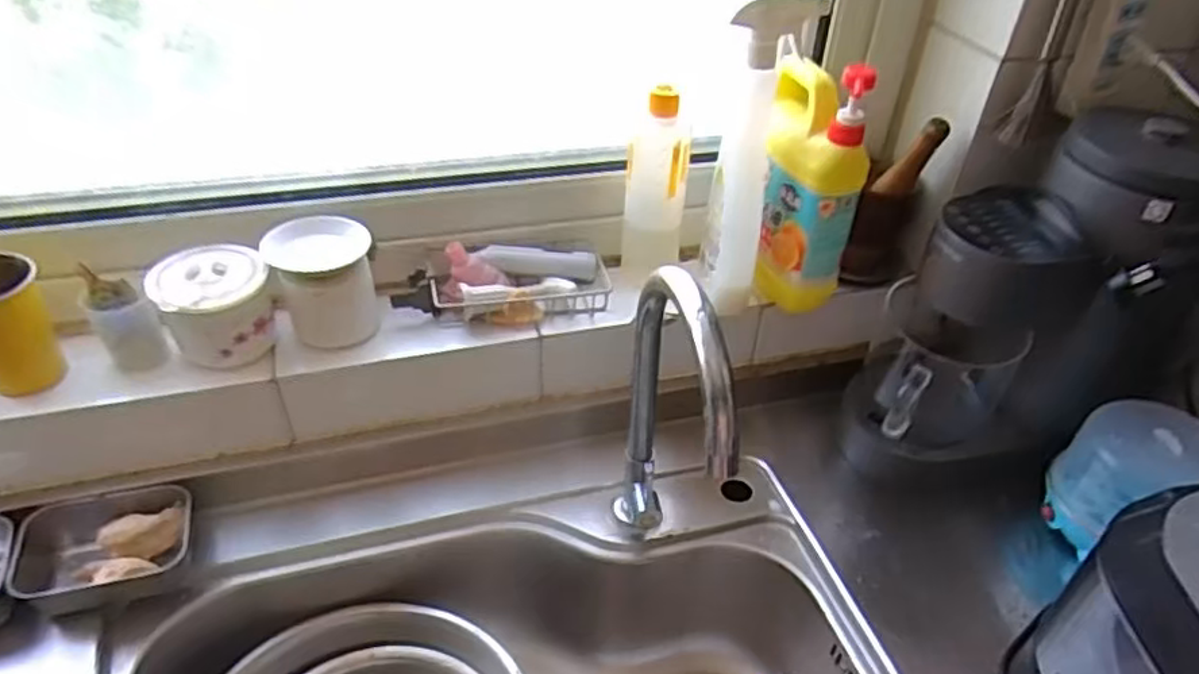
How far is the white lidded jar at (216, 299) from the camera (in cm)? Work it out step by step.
Edge pixels: (145, 295), (274, 295)
Real span: about 11.8 cm
Span in the image = 274 - 145 = 129 px
Focal length: about 800 px
Depth = focal length * real span / span in the image = 800 * 11.8 / 129 = 73.2 cm
